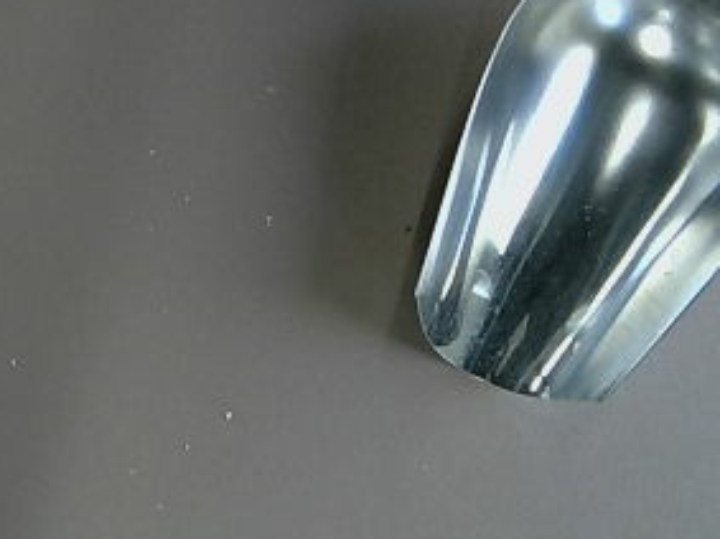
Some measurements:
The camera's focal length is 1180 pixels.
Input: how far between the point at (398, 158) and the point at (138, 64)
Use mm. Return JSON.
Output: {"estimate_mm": 90}
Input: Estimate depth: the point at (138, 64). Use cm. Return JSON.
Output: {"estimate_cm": 37.1}
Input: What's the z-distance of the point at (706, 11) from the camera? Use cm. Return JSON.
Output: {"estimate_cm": 36.1}
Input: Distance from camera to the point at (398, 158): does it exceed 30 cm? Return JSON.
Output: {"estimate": true}
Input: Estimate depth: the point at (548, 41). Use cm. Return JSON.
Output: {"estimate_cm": 35.8}
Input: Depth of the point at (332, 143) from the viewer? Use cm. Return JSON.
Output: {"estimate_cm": 38.1}
